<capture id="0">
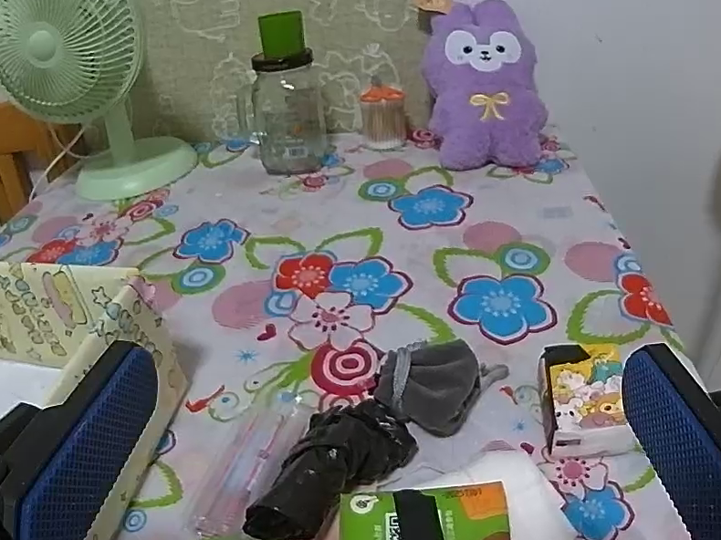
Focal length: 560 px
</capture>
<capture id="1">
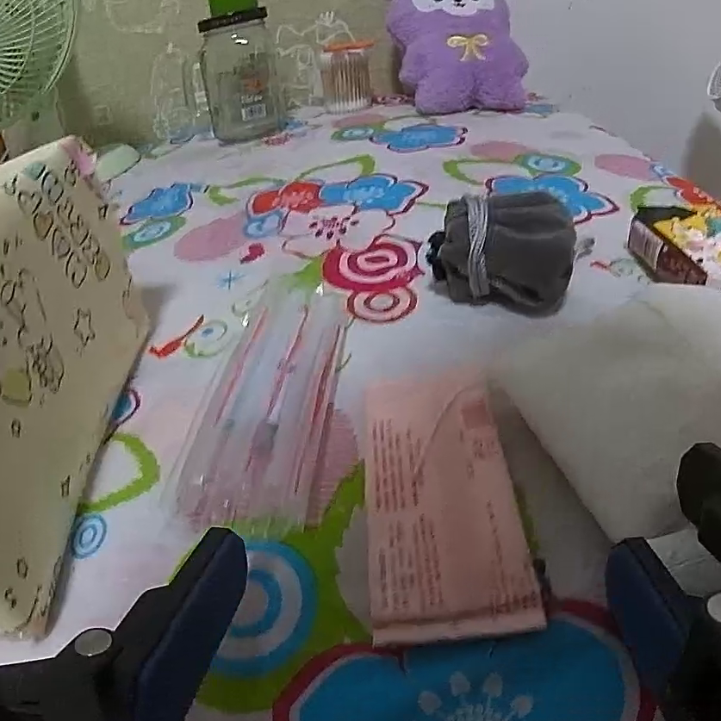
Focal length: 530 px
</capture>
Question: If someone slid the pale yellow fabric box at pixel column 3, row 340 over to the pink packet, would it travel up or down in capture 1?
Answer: Down.

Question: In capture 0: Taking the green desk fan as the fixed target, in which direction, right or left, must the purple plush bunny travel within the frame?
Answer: Left.

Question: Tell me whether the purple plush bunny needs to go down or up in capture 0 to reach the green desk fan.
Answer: Up.

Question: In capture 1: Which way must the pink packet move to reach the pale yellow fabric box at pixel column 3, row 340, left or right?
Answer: Left.

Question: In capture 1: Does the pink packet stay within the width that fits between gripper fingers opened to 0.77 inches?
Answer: No.

